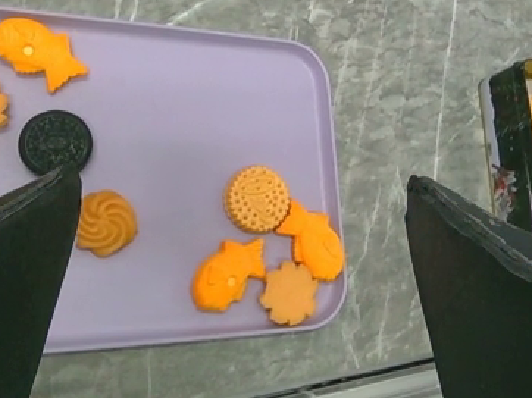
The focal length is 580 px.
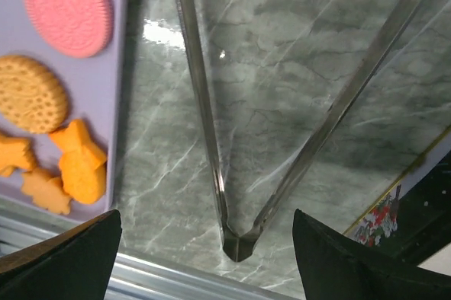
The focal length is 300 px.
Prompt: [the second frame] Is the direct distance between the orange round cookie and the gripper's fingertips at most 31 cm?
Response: yes

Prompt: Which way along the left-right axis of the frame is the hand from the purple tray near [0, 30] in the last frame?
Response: right

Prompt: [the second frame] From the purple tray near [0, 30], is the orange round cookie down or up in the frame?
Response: down

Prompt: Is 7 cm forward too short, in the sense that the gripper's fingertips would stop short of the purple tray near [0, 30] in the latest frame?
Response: yes

